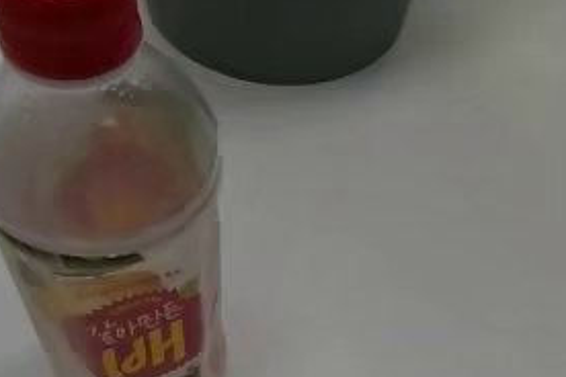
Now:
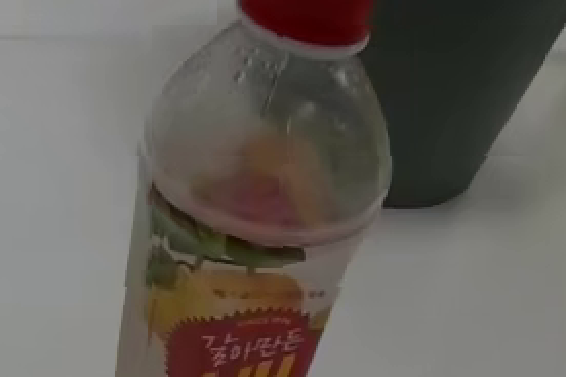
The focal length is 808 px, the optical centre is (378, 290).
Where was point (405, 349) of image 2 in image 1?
[338, 236]
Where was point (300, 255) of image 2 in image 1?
[138, 257]
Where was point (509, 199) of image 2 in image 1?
[442, 43]
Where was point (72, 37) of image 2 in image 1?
out of view
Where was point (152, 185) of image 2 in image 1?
out of view
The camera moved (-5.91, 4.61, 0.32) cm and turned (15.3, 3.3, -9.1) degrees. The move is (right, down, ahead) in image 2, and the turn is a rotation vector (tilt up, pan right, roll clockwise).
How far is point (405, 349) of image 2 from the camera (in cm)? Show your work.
Same point in image 1: (338, 236)
Lens distortion: small
With the camera's turn undone = (338, 236) rotated by (-15.3, -3.3, 9.1) degrees = (282, 444)
Parallax in x = 282 − 405 = -123 px
Pixels from centre = 282 − 378 = -96 px
Depth = (focal length × move right − pixels from centre × move ahead) / parallax = (808 × (-5.91) − (-96) × 0.32) / (-123) = (-4775.28 − (-30.72)) / (-123) = -4744.56 / (-123) = 38.6 cm
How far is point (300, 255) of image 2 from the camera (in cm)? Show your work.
Same point in image 1: (138, 257)
Lens distortion: small
With the camera's turn undone = (138, 257) rotated by (-15.3, -3.3, 9.1) degrees = (72, 433)
Parallax in x = 72 − 300 = -228 px
Pixels from centre = 72 − 378 = -306 px
Depth = (focal length × move right − pixels from centre × move ahead) / parallax = (808 × (-5.91) − (-306) × 0.32) / (-228) = (-4775.28 − (-97.92)) / (-228) = -4677.36 / (-228) = 20.5 cm
